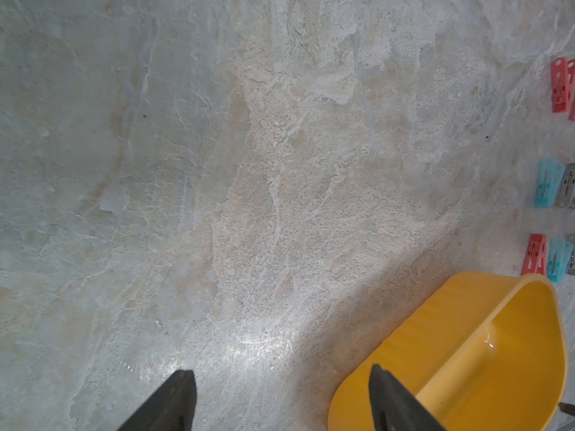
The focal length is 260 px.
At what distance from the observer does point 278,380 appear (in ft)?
0.675

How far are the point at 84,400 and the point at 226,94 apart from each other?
204 millimetres

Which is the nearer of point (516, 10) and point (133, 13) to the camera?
point (133, 13)

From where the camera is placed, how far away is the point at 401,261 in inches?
9.81

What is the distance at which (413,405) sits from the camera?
0.238 feet

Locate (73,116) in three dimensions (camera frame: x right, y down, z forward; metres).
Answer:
(-0.121, -0.052, 0.149)

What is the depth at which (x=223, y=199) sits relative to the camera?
18.3 cm

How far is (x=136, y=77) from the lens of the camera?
0.160 meters

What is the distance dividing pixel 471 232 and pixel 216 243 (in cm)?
27.2

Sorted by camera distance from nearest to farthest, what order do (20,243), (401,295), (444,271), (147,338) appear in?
(20,243) < (147,338) < (401,295) < (444,271)

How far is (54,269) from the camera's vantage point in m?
0.149

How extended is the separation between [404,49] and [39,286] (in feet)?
1.022

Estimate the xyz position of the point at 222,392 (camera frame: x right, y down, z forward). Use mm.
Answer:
(-49, 124, 188)

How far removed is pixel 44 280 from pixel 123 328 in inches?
1.98

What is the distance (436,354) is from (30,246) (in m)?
0.279

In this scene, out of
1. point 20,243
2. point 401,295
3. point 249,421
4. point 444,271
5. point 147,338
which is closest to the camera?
point 20,243

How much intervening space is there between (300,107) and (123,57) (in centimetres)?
11.5

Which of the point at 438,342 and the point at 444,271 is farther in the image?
the point at 444,271

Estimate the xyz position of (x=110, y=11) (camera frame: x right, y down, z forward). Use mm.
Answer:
(-101, -109, 154)

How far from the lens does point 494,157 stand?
11.49 inches

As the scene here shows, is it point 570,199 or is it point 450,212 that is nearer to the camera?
point 450,212

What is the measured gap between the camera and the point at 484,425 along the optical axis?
10.26 inches

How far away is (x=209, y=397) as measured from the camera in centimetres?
18.5
